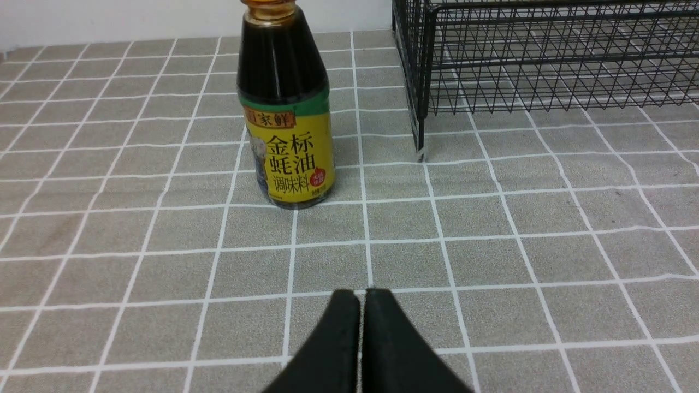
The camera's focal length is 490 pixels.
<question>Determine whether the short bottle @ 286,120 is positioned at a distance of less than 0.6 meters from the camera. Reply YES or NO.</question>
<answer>YES</answer>
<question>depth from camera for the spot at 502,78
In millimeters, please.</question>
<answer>approx. 481 millimeters</answer>
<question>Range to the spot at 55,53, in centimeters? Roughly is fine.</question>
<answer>approx. 55 centimeters</answer>
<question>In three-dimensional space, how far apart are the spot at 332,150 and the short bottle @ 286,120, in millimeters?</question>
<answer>approx. 55 millimeters</answer>
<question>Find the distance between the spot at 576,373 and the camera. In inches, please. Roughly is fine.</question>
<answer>approx. 10 inches</answer>
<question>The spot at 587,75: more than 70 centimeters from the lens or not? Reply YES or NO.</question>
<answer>NO</answer>
